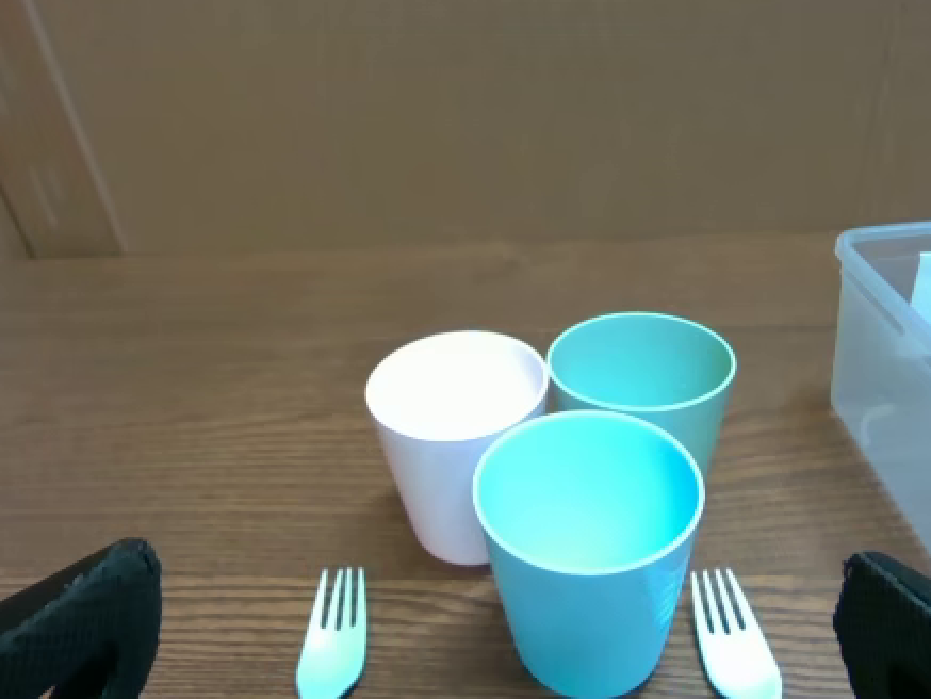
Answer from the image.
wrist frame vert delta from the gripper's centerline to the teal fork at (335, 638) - Down 158 millimeters
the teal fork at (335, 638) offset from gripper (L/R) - Left 67 millimeters
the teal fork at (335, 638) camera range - 274 millimeters
